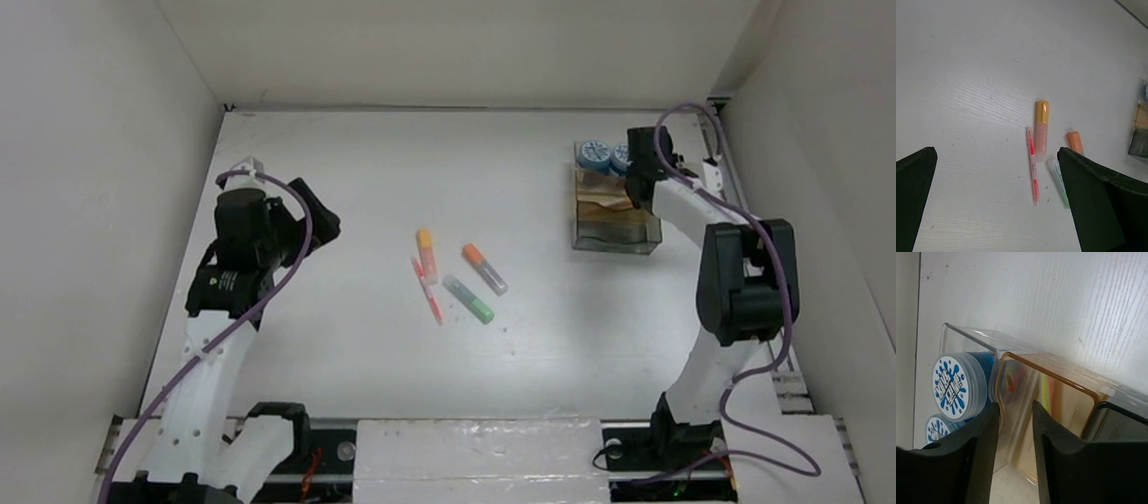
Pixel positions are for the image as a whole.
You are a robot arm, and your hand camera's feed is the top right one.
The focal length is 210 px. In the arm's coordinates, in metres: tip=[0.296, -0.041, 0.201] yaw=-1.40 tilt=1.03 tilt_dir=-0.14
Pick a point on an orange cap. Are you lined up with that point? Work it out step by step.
Orange cap: pixel (1043, 111)
Spot straight below the gripper: (946, 146)
Error right in the image ≈ 0.175 m
Error up in the image ≈ 0.063 m
Image right, in the arm's axes = (cos(yaw), sin(yaw)) = (cos(-1.40), sin(-1.40)) = (0.170, -0.985)
Image up, in the arm's axes = (-sin(yaw), cos(yaw)) = (0.985, 0.170)
Move = error right × image right + error up × image up = 0.175 × (0.170, -0.985) + 0.063 × (0.985, 0.170) = (0.092, -0.162) m
New position = tip + move = (0.296, -0.041) + (0.092, -0.162) = (0.388, -0.203) m
Length of the move = √(0.092² + (-0.162)²) = 0.186 m
Lined up (within 0.02 m)? 0.186 ≥ 0.02, so no
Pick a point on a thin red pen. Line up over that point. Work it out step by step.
Thin red pen: pixel (1033, 168)
Spot straight below the gripper: (946, 146)
Error right in the image ≈ 0.160 m
Error up in the image ≈ -0.044 m
Image right, in the arm's axes = (cos(yaw), sin(yaw)) = (cos(-1.40), sin(-1.40)) = (0.170, -0.985)
Image up, in the arm's axes = (-sin(yaw), cos(yaw)) = (0.985, 0.170)
Move = error right × image right + error up × image up = 0.160 × (0.170, -0.985) + (-0.044) × (0.985, 0.170) = (-0.016, -0.165) m
New position = tip + move = (0.296, -0.041) + (-0.016, -0.165) = (0.280, -0.206) m
Length of the move = √((-0.016)² + (-0.165)²) = 0.166 m
Already lined up (within 0.02 m)? 0.166 ≥ 0.02, so no
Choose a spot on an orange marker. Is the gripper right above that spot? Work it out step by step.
Orange marker: pixel (1075, 142)
Spot straight below the gripper: (946, 146)
Error right in the image ≈ 0.256 m
Error up in the image ≈ 0.004 m
Image right, in the arm's axes = (cos(yaw), sin(yaw)) = (cos(-1.40), sin(-1.40)) = (0.170, -0.985)
Image up, in the arm's axes = (-sin(yaw), cos(yaw)) = (0.985, 0.170)
Move = error right × image right + error up × image up = 0.256 × (0.170, -0.985) + 0.004 × (0.985, 0.170) = (0.047, -0.251) m
New position = tip + move = (0.296, -0.041) + (0.047, -0.251) = (0.343, -0.292) m
Length of the move = √(0.047² + (-0.251)²) = 0.255 m
Lined up (within 0.02 m)? 0.255 ≥ 0.02, so no
